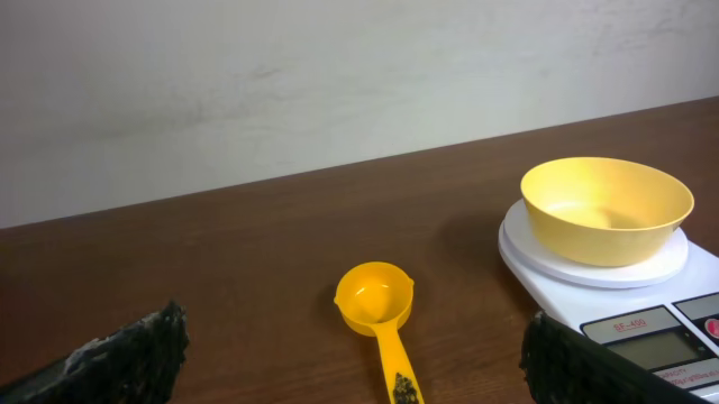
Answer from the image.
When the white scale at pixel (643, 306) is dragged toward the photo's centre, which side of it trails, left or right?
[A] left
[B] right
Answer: B
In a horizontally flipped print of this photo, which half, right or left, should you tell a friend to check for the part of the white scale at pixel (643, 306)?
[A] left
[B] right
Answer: A
